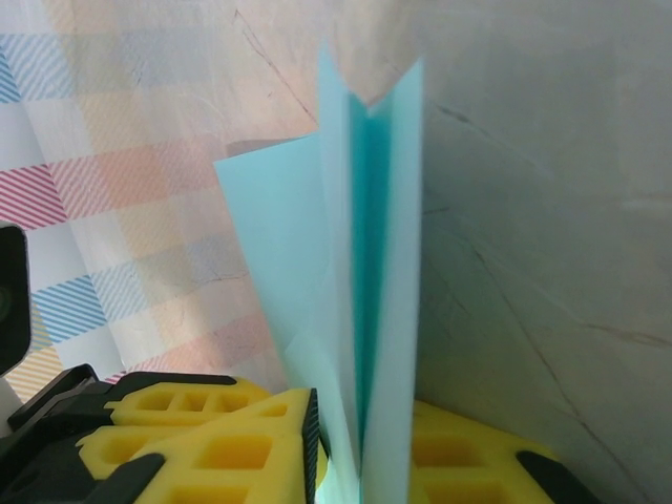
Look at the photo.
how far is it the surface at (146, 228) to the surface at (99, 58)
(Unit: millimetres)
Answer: 84 millimeters.
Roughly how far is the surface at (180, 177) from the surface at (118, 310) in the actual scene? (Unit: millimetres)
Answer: 364 millimeters.
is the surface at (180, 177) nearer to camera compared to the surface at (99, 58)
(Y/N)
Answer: Y.
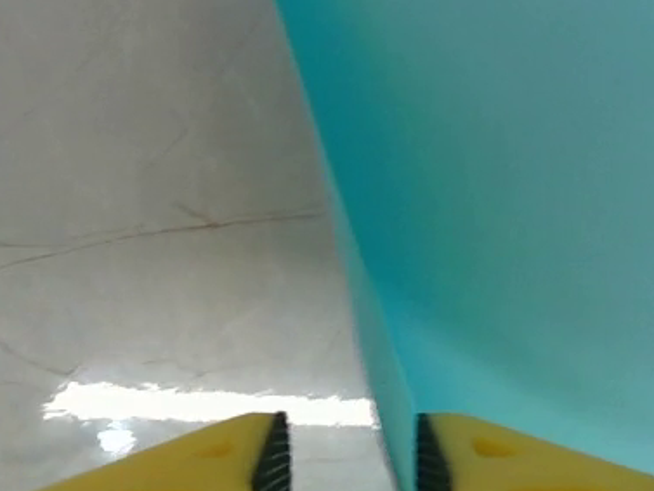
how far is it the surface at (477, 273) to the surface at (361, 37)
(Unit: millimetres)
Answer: 49 millimeters.
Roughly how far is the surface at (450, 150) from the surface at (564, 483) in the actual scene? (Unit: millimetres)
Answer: 65 millimeters.
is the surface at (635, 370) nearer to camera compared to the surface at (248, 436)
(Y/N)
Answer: N.
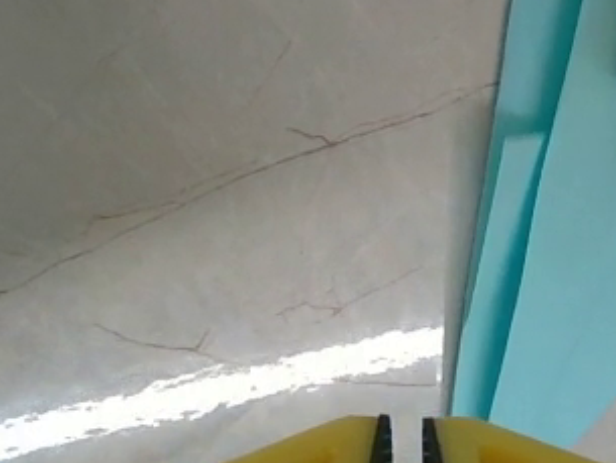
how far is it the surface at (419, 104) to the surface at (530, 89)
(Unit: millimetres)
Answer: 22 millimeters.
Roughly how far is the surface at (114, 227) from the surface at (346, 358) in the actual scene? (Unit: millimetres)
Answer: 46 millimeters.
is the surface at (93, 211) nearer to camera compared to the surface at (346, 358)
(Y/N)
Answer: Y.
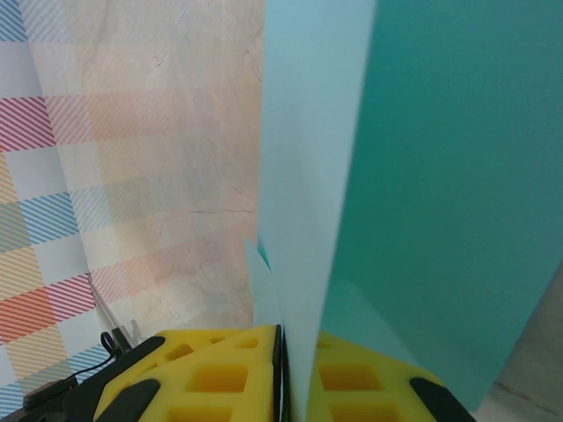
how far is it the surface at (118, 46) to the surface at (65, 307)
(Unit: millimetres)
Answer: 649 millimeters.
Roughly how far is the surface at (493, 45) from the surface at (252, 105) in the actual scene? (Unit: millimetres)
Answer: 81 millimeters.
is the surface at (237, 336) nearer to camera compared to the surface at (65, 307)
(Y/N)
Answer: Y.
